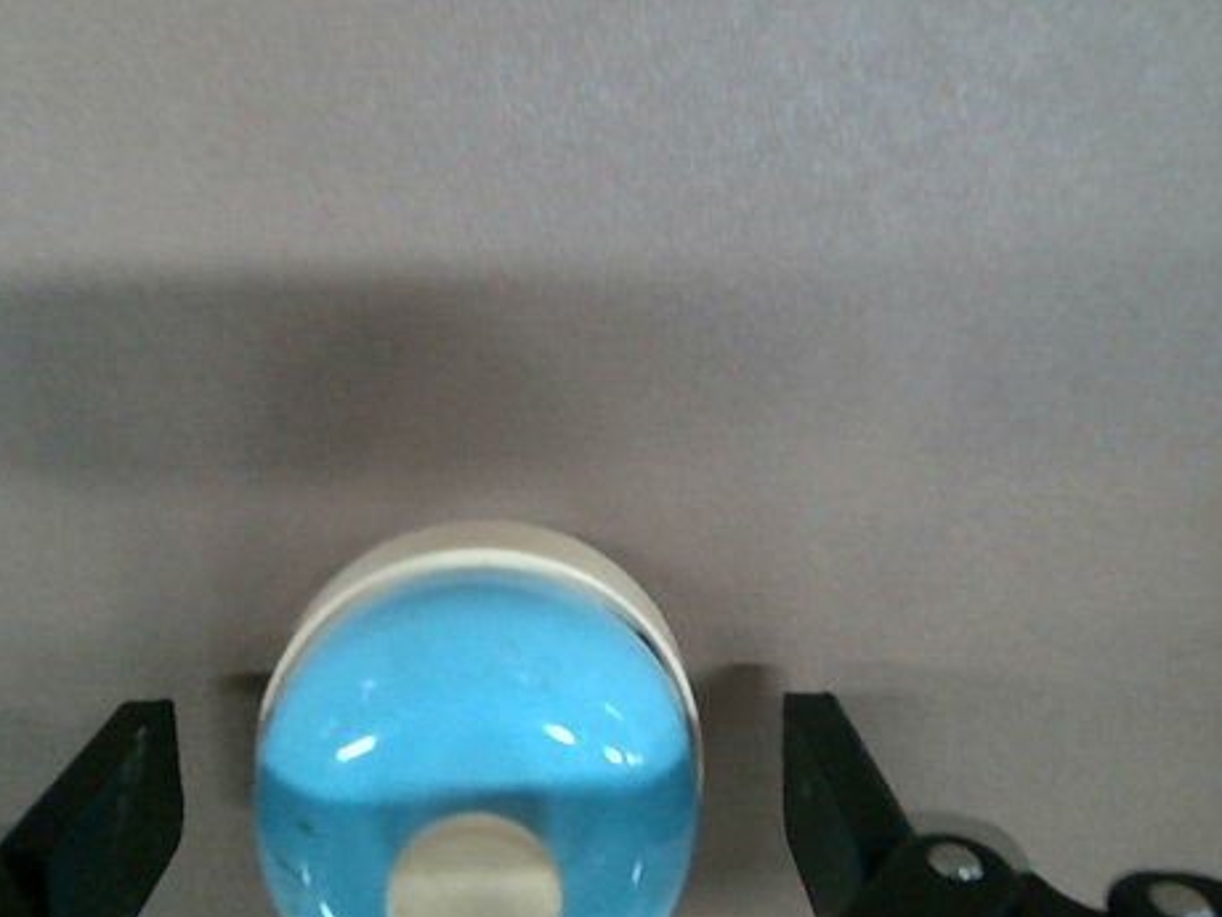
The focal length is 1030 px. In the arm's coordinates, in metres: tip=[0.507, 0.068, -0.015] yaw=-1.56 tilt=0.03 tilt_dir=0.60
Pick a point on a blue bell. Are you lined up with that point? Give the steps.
Blue bell: pixel (482, 740)
Spot straight below the gripper: (480, 716)
Error right in the image ≈ 0.004 m
Error up in the image ≈ 0.018 m, ignoring height (the point only appears below the landing spot because of the viewpoint)
Image right, in the arm's axes = (cos(yaw), sin(yaw)) = (cos(-1.56), sin(-1.56)) = (0.011, -1.000)
Image up, in the arm's axes = (-sin(yaw), cos(yaw)) = (1.000, 0.011)
Move = error right · image right + error up · image up = 0.004 · (0.011, -1.000) + 0.018 · (1.000, 0.011) = (0.018, -0.004) m
Target = tip + move = (0.507, 0.068) + (0.018, -0.004) = (0.525, 0.064) m
Distance to move = √(0.018² + (-0.004)²) = 0.018 m
Lined up (within 0.02 m)? 0.018 < 0.02, so yes
